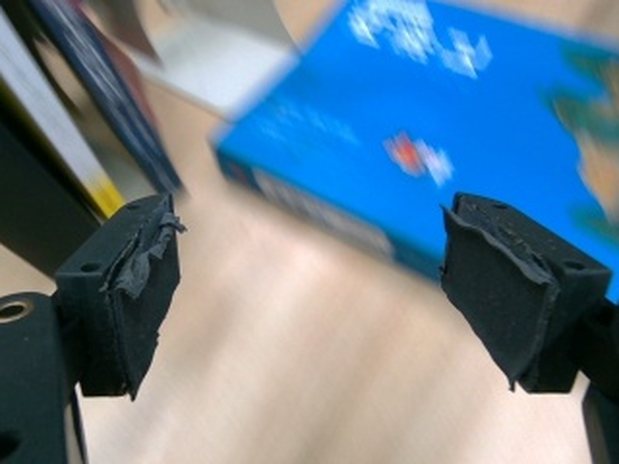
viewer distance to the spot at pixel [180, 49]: 13.6 in
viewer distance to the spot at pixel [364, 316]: 8.2 in
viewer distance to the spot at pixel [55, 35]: 6.6 in
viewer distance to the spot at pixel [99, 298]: 2.7 in
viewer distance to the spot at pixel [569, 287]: 2.9 in
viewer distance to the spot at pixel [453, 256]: 4.0 in
